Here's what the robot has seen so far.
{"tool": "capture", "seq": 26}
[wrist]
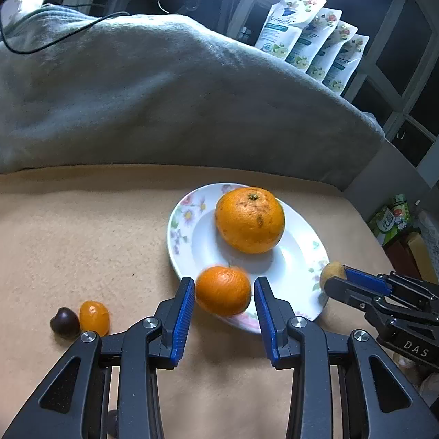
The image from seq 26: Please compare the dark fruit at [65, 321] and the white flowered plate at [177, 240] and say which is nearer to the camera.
the dark fruit
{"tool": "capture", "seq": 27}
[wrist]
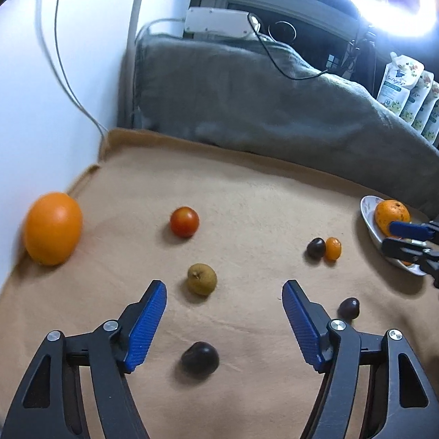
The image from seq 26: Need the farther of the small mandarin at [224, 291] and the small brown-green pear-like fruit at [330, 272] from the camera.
the small brown-green pear-like fruit
